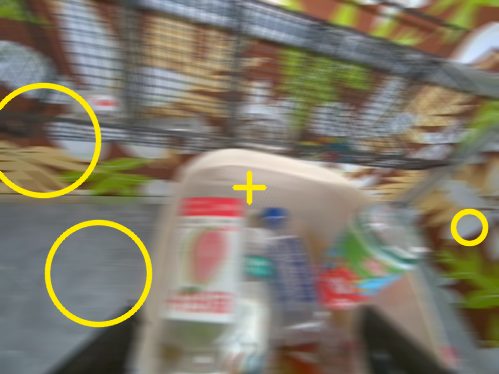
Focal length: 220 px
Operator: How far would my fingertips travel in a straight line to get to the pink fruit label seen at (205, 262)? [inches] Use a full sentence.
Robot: The separation between the fingertips and the pink fruit label seen at (205, 262) measures 3.3 inches.
